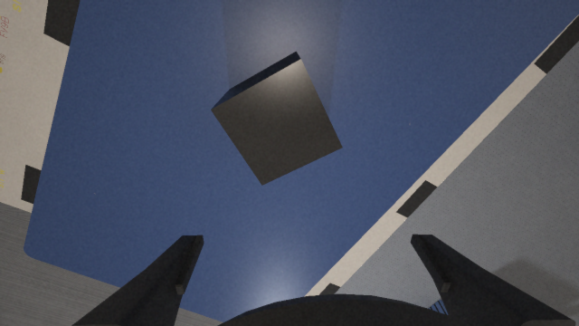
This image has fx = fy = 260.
Q: i need the depth for the block at (277, 119)
Give it in centimetres. A rough figure will do. Tell me briefly.
A: About 16 cm from the camera.
Q: Is it more than 200 cm from the camera to the point at (515, 225)?
A: nope
Q: Which one is more in the foreground, the point at (259, 33) or the point at (379, 206)? Tell me briefly.
A: The point at (259, 33).
